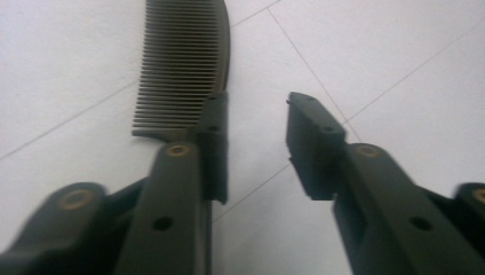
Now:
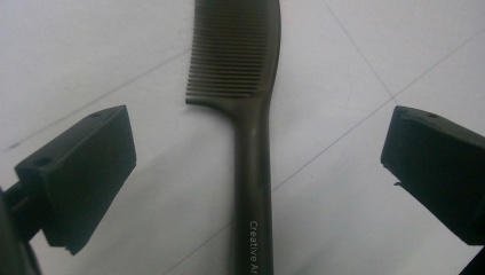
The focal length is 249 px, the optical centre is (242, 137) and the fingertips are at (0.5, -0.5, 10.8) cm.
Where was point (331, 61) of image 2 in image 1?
[284, 85]
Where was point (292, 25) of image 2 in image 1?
[245, 50]
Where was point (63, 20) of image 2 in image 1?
[14, 53]
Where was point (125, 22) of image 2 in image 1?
[76, 53]
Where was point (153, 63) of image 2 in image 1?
[104, 94]
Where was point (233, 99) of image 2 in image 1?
[179, 129]
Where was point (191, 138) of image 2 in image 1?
[139, 167]
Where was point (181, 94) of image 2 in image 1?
[130, 125]
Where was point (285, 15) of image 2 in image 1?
[238, 40]
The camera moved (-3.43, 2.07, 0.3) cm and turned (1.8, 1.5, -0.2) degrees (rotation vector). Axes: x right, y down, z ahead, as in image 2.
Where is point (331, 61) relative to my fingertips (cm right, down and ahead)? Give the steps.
Same point in image 1: (284, 85)
Lens distortion: small
Without the rotation = (284, 85) rotated by (-1.8, -1.5, 0.2) degrees = (277, 93)
Disparity in x = 277 − 331 = -54 px
Pixels from centre = 277 − 242 = 35 px
Depth = (focal length × move right − pixels from centre × move ahead) / disparity = (249 × (-3.43) − 35 × 0.3) / (-54) = (-854.07 − 10.5) / (-54) = -864.57 / (-54) = 16.0 cm
Right of the camera = (x − centre x) × depth / focal length = (331 − 242) × 16.0 / 249 = 5.7 cm
Down from the camera = (y − centre y) × depth / focal length = (61 − 137) × 16.0 / 249 = -4.9 cm
From the fingertips = (right, down, depth) − fingertips = (5.7, -4.9, 16.0) − (0.5, -0.5, 10.8) = (5.2, -4.4, 5.2) cm
Between the fingers? no
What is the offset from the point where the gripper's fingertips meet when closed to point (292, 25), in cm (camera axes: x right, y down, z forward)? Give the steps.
Same point in image 1: (245, 50)
Lens distortion: small
Without the rotation = (245, 50) rotated by (-1.8, -1.5, 0.2) degrees = (239, 59)
Disparity in x = 239 − 292 = -53 px
Pixels from centre = 239 − 242 = -3 px
Depth = (focal length × move right − pixels from centre × move ahead) / disparity = (249 × (-3.43) − (-3) × 0.3) / (-53) = (-854.07 − (-0.9)) / (-53) = -853.17 / (-53) = 16.1 cm
Right of the camera = (x − centre x) × depth / focal length = (292 − 242) × 16.1 / 249 = 3.2 cm
Down from the camera = (y − centre y) × depth / focal length = (25 − 137) × 16.1 / 249 = -7.2 cm
From the fingertips = (right, down, depth) − fingertips = (3.2, -7.2, 16.1) − (0.5, -0.5, 10.8) = (2.7, -6.7, 5.3) cm
Between the fingers? no
